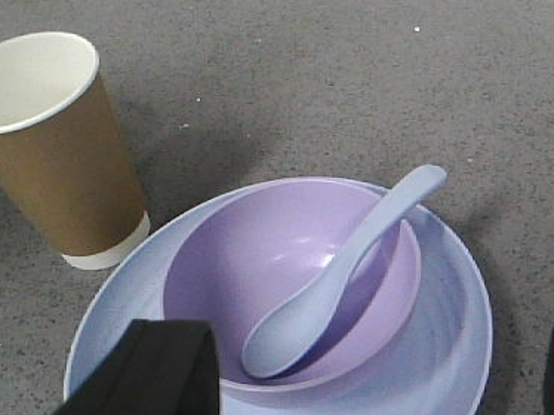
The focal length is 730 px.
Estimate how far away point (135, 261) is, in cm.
44.2
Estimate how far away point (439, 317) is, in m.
0.406
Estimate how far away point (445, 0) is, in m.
0.663
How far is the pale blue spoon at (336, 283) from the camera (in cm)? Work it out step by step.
Actual span: about 15.0 cm
Opposite edges: (248, 373), (445, 173)
Span in pixels = sqrt((445 - 248)^2 + (373 - 173)^2) = 281 px
Depth = focal length * actual span / span in pixels = 730 * 15.0 / 281 = 39.0 cm
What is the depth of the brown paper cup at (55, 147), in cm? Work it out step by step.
Actual span: about 8.0 cm
Opposite edges: (7, 193), (110, 97)
Span in pixels = sqrt((110 - 7)^2 + (193 - 97)^2) = 141 px
Depth = focal length * actual span / span in pixels = 730 * 8.0 / 141 = 41.4 cm
